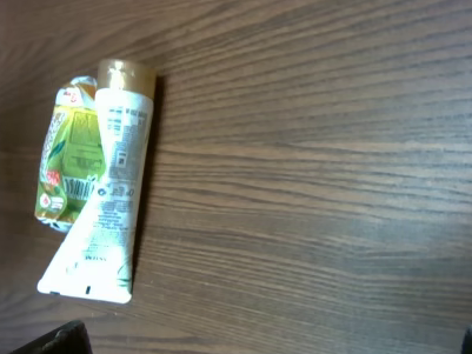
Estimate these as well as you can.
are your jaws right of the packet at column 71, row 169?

yes

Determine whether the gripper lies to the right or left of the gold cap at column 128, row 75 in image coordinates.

right

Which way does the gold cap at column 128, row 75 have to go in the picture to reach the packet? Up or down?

down

